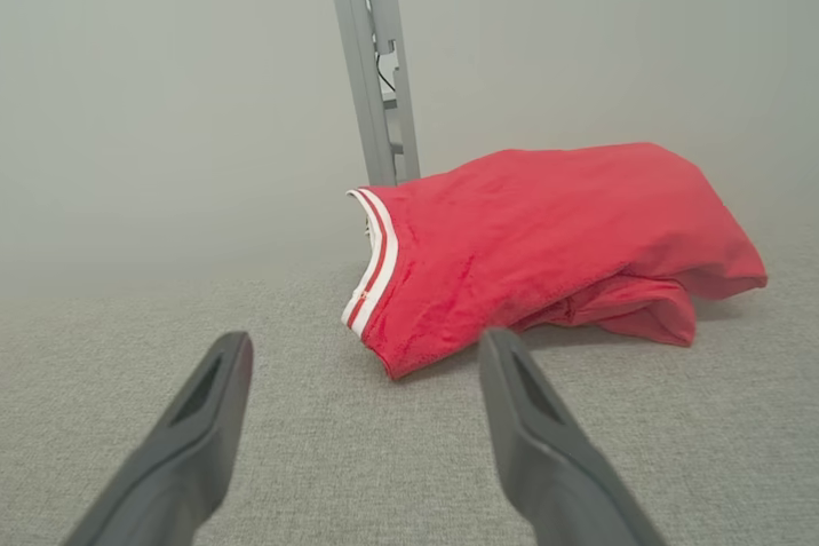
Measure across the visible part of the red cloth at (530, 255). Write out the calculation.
Physical size ≈ 20.2 cm
Opposite edges: (365, 274), (743, 231)
Size in the image = √((743 - 365)² + (274 - 231)²) = 380 px
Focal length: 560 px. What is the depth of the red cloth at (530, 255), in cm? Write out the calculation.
Depth = focal length × physical size / size in the image = 560 × 20.2 / 380 = 29.8 cm
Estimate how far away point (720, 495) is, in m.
0.207
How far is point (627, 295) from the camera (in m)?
0.284
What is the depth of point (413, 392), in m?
0.285
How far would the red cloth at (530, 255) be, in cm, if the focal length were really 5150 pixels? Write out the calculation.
Depth = focal length × physical size / size in the image = 5150 × 20.2 / 380 = 273.8 cm
